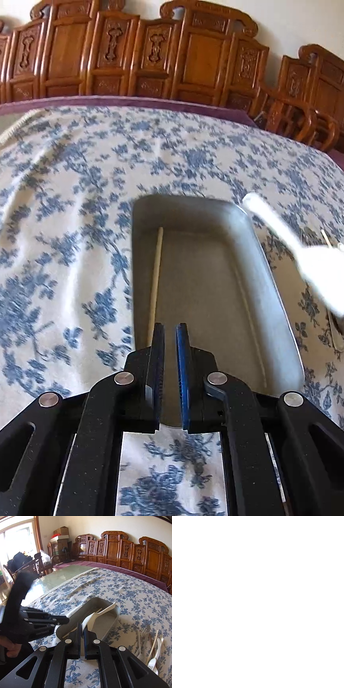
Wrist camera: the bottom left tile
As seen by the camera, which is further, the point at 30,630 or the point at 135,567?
the point at 135,567

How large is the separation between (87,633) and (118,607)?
20.6 centimetres

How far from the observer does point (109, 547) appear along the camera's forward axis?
3.847ft

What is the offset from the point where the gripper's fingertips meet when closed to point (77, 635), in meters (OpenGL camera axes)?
(-0.005, 0.003, 0.037)

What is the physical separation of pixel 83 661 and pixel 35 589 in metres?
0.581

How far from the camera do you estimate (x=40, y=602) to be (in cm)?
40.3

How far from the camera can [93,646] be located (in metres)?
0.074

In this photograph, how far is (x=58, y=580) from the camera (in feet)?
2.037

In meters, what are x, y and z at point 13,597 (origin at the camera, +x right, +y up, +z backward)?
(-0.094, 0.007, -0.075)

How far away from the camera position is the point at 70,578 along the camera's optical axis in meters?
0.620

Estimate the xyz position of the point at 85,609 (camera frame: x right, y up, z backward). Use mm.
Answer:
(-3, -28, -301)

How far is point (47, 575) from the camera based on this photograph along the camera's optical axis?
75.8cm

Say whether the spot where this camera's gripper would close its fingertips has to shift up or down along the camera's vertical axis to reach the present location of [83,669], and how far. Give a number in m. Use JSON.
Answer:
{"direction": "down", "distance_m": 0.142}

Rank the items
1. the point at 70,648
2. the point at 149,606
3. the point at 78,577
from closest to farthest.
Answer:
the point at 70,648
the point at 149,606
the point at 78,577

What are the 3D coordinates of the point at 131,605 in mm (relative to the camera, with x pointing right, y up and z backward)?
(213, -15, -342)

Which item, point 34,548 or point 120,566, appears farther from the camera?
point 34,548

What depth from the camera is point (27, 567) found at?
3.762 feet

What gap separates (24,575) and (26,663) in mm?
100

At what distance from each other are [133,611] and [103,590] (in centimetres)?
20.4

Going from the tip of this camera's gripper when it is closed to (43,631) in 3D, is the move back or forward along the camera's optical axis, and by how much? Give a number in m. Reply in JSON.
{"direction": "back", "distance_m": 0.021}

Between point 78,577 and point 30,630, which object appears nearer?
point 30,630

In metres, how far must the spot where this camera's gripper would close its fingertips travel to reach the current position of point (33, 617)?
0.117

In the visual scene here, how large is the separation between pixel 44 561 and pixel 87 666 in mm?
2005

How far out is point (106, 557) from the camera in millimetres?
1282

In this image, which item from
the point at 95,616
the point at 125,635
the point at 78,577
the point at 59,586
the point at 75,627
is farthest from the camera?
the point at 78,577

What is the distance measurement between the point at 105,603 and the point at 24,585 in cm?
27.4

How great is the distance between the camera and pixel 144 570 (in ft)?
3.061
